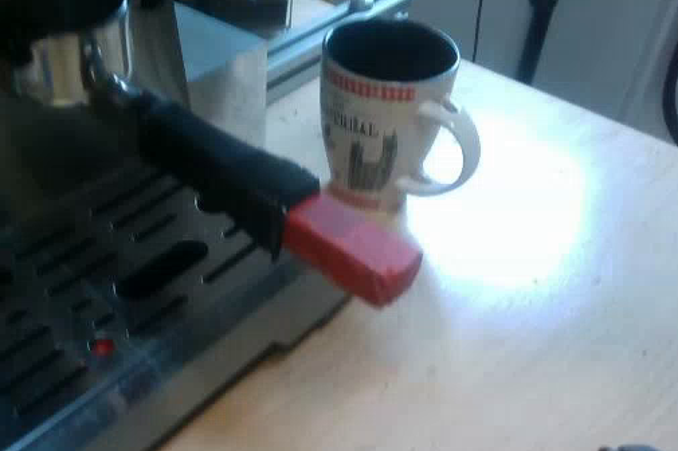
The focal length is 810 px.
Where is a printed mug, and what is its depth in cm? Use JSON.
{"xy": [377, 117], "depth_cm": 46.5}
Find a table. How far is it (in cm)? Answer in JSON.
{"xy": [451, 439], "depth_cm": 40.4}
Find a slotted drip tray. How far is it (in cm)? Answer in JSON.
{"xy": [22, 359], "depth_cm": 35.0}
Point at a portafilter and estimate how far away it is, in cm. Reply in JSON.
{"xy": [62, 63], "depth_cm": 30.9}
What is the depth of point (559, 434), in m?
0.41
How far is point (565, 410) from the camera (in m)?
0.42
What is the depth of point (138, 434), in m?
0.37
